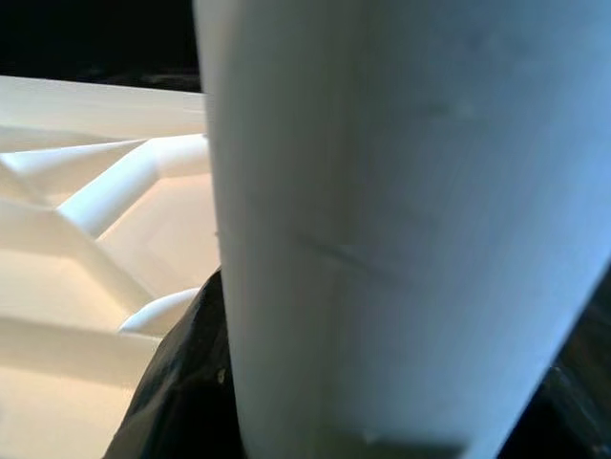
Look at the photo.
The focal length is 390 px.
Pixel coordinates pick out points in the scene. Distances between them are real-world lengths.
distance from the spot at pixel (247, 406) to the spot at pixel (563, 120) is roughly 6.0 centimetres
The camera sees the spot at pixel (513, 35) at a depth of 4.2 centimetres.
In this image, the depth of the spot at pixel (434, 138) is roughly 4.5 centimetres.
The spot at pixel (247, 406) is at a depth of 6.1 centimetres.
The distance between the lens and the spot at pixel (26, 154) is 24.5 centimetres.
